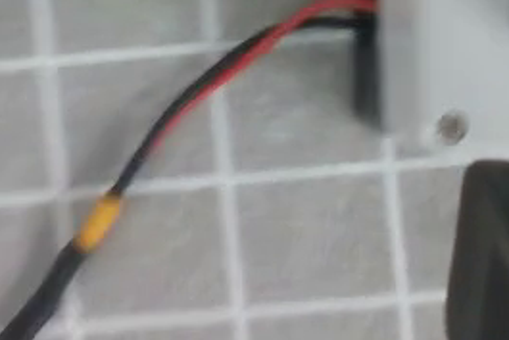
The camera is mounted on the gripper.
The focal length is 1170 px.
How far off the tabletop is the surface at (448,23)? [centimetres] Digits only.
6.6
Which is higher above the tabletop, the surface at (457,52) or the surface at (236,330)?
surface at (457,52)
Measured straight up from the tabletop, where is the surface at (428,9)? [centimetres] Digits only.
6.5
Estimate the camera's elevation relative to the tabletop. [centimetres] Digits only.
33.6
